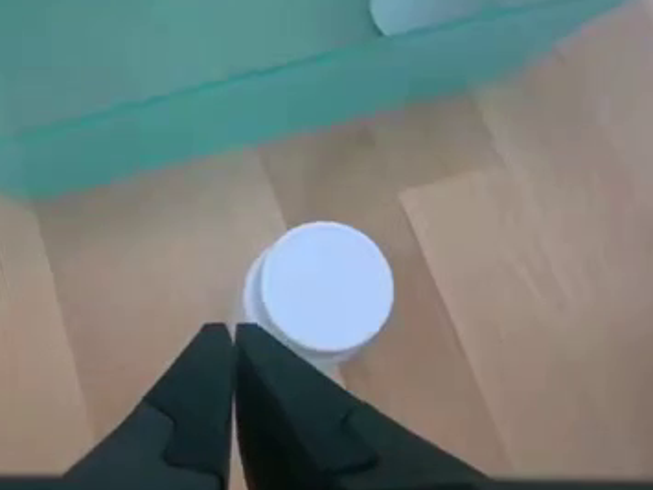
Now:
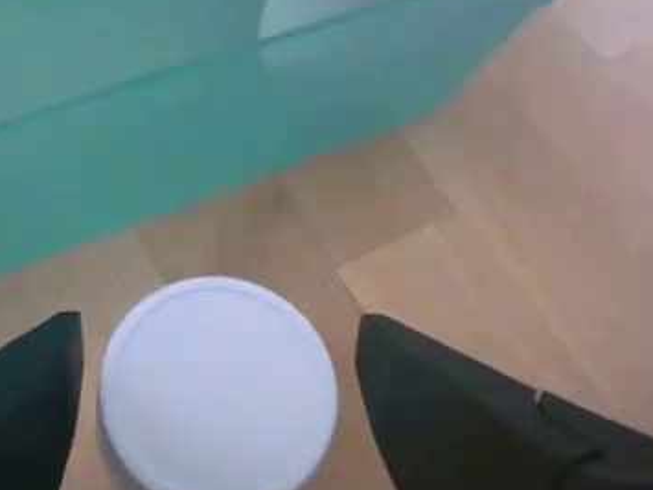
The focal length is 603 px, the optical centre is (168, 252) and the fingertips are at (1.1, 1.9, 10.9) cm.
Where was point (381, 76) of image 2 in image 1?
[463, 59]
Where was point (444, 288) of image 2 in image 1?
[476, 219]
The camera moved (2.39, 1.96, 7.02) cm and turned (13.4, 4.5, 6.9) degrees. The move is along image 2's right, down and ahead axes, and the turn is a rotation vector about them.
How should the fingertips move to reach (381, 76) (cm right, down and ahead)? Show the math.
Match in image 1: (463, 59)
Lens distortion: small
Corrected for the turn = (463, 59) rotated by (-13.4, -4.5, -6.9) degrees = (379, 181)
Parallax in y = 181 − 76 = 105 px
Pixels from centre = 181 − 252 = -71 px
Depth = (focal length × move down − pixels from centre × move ahead) / parallax = (603 × 1.96 − (-71) × 7.02) / 105 = (1181.88 − (-498.42)) / 105 = 1680.3 / 105 = 16.0 cm
Right of the camera = (x − centre x) × depth / focal length = (381 − 168) × 16.0 / 603 = 5.7 cm
Down from the camera = (y − centre y) × depth / focal length = (76 − 252) × 16.0 / 603 = -4.7 cm
Offset = (right, down, depth) − fingertips = (5.7, -4.7, 16.0) − (1.1, 1.9, 10.9) = (4.6, -6.6, 5.1) cm
If I closed now, would that point be between the fingertips? no
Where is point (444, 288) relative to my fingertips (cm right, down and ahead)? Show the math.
Match in image 1: (476, 219)
Lens distortion: small
Corrected for the turn = (476, 219) rotated by (-13.4, -4.5, -6.9) degrees = (423, 326)
Parallax in y = 326 − 288 = 38 px
Pixels from centre = 326 − 252 = 74 px
Depth = (focal length × move down − pixels from centre × move ahead) / parallax = (603 × 1.96 − 74 × 7.02) / 38 = (1181.88 − 519.48) / 38 = 662.4 / 38 = 17.4 cm
Right of the camera = (x − centre x) × depth / focal length = (444 − 168) × 17.4 / 603 = 8.0 cm
Down from the camera = (y − centre y) × depth / focal length = (288 − 252) × 17.4 / 603 = 1.0 cm
Offset = (right, down, depth) − fingertips = (8.0, 1.0, 17.4) − (1.1, 1.9, 10.9) = (6.9, -0.9, 6.5) cm
If I closed now, would that point be between the fingertips? no
